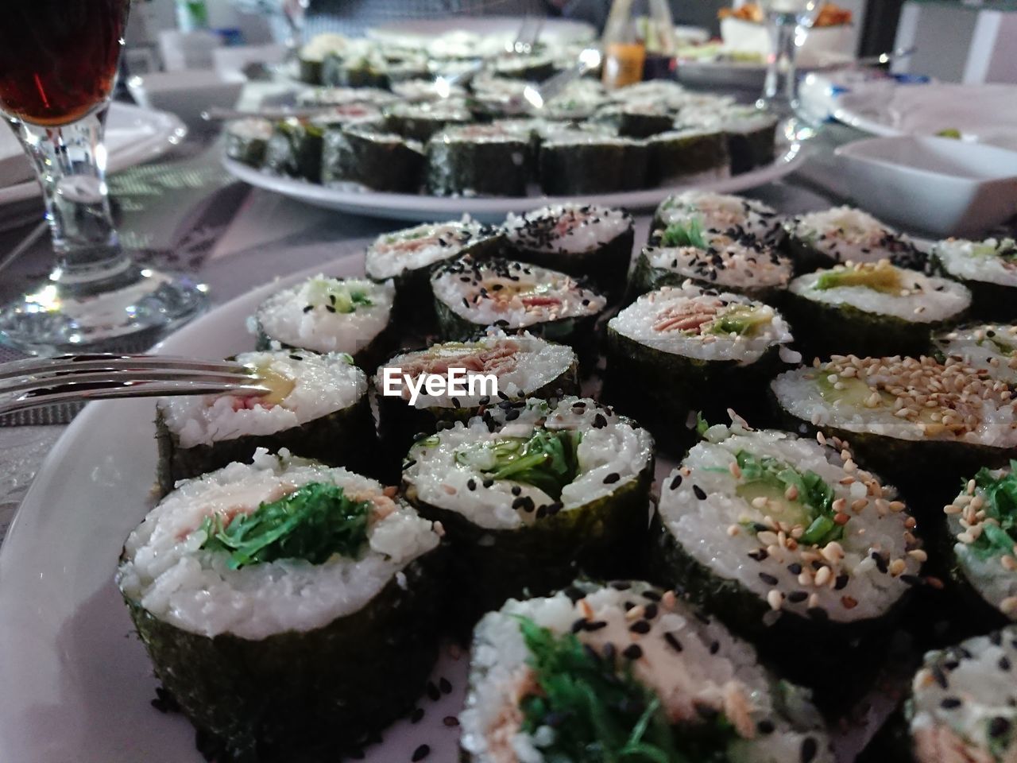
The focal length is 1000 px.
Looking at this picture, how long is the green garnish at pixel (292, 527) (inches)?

It's 1.0 inches long.

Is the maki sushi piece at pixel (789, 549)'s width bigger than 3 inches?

No.

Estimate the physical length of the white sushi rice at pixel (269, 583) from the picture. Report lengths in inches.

1.9 inches.

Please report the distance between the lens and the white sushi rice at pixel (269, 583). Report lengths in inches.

About 6.0 inches.

